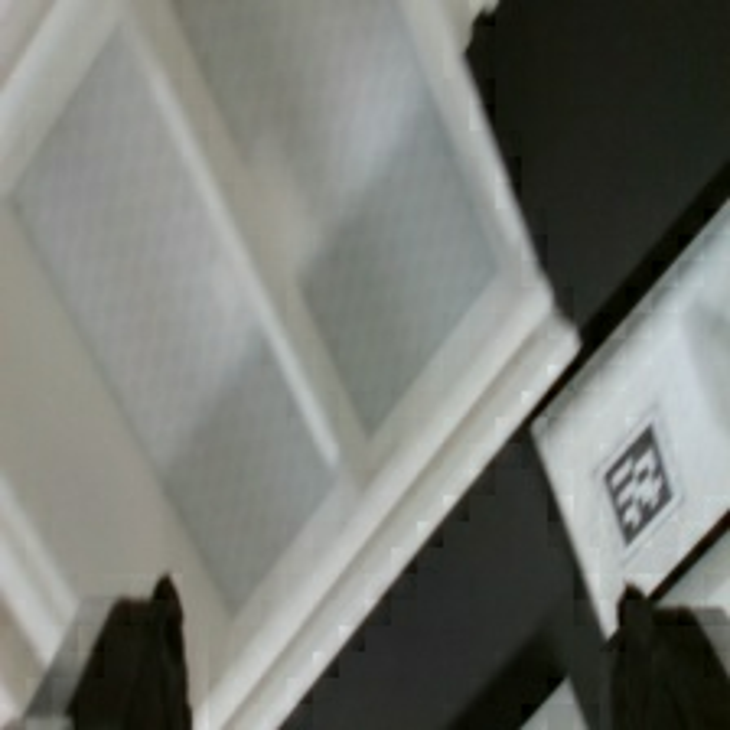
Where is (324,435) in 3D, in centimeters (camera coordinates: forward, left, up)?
(19.1, 1.7, -1.6)

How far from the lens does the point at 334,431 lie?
0.628 ft

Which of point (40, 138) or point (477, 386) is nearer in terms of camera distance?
point (477, 386)

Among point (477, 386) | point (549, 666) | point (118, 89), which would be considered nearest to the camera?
point (477, 386)

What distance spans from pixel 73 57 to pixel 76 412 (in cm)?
6.6

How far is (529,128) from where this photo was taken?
0.590 ft

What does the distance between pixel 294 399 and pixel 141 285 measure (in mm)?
57

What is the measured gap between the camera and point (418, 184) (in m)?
0.180

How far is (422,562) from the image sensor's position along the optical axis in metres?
0.202

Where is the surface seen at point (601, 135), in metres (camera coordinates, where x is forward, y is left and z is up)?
(0.182, -0.081, 0.044)

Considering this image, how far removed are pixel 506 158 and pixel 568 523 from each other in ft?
0.275

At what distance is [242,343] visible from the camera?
18.4 centimetres

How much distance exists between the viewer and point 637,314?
0.192 meters

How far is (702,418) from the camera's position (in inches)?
7.87

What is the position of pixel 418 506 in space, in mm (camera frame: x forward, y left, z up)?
(140, -13, -23)

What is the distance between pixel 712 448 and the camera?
20.2 cm

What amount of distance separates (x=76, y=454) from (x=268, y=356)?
0.210 ft

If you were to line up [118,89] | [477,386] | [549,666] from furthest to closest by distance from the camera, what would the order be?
[549,666] > [118,89] > [477,386]

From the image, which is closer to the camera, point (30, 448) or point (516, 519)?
point (30, 448)

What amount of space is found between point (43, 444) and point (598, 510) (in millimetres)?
194

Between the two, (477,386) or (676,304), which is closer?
(477,386)

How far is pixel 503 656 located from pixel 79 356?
0.569ft

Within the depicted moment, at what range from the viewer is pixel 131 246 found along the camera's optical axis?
0.580 feet
